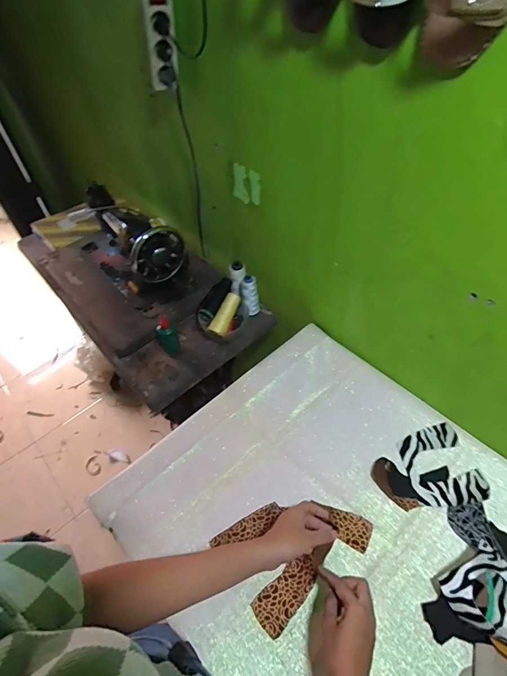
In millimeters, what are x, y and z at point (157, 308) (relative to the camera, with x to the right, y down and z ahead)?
(-253, -78, 974)

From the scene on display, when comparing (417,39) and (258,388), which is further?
(258,388)

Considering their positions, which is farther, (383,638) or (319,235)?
(319,235)

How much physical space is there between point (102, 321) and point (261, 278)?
0.450 meters

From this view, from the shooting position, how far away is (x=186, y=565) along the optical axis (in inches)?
16.75

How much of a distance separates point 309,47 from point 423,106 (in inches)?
8.00

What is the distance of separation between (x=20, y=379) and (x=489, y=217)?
6.441ft

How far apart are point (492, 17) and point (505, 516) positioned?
0.699m

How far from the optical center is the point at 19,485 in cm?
141.2

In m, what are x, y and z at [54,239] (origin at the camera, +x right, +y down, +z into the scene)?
(-0.642, -0.319, 1.190)

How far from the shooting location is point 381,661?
1.713 feet

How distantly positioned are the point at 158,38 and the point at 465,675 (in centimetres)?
113.1

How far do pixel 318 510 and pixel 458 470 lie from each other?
29.4 cm

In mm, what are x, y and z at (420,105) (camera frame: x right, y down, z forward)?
(210, -292, 465)

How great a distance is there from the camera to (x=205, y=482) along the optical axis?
27.30 inches

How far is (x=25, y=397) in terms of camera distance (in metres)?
1.700

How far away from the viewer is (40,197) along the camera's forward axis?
7.739 feet

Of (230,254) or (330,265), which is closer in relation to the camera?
(330,265)

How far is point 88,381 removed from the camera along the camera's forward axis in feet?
5.570

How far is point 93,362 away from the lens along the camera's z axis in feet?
5.437

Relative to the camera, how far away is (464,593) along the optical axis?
0.522 metres

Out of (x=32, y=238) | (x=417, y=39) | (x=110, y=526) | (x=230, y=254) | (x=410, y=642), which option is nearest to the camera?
(x=417, y=39)

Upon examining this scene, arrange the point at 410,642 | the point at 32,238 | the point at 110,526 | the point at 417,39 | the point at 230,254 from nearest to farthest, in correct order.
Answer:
the point at 417,39 → the point at 410,642 → the point at 110,526 → the point at 230,254 → the point at 32,238
